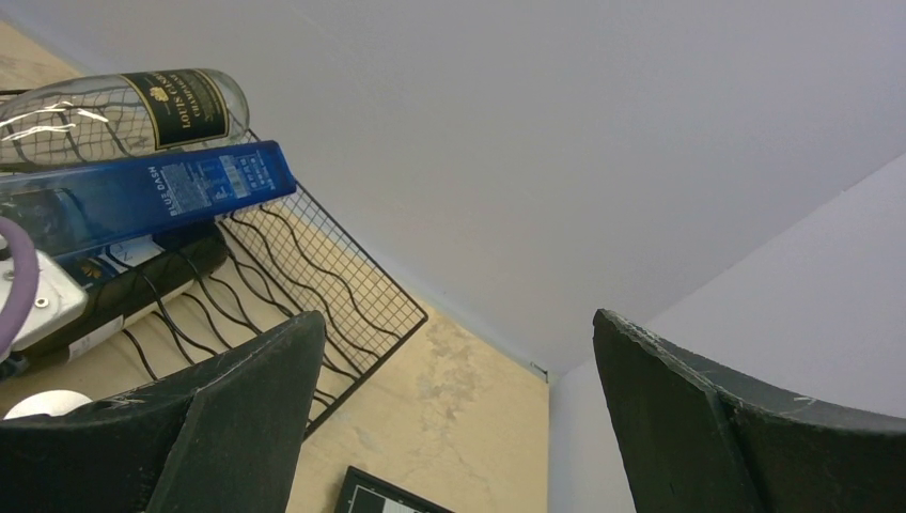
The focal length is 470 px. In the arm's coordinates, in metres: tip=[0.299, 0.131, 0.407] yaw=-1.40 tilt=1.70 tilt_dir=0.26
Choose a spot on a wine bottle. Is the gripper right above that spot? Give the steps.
Wine bottle: at (130, 114)
Where the gripper would land: below the picture
Error right in the picture ≈ -0.215 m
Error up in the picture ≈ 0.291 m
Picture right, in the arm's axes = (cos(yaw), sin(yaw)) = (cos(-1.40), sin(-1.40)) = (0.170, -0.985)
Picture up, in the arm's axes = (-sin(yaw), cos(yaw)) = (0.985, 0.170)
Move = error right × picture right + error up × picture up = -0.215 × (0.170, -0.985) + 0.291 × (0.985, 0.170) = (0.250, 0.261) m
Goal = tip + move = (0.299, 0.131) + (0.250, 0.261) = (0.549, 0.392) m
Length of the move = √(0.250² + 0.261²) = 0.361 m
Lined up (within 0.02 m)? 0.361 ≥ 0.02, so no
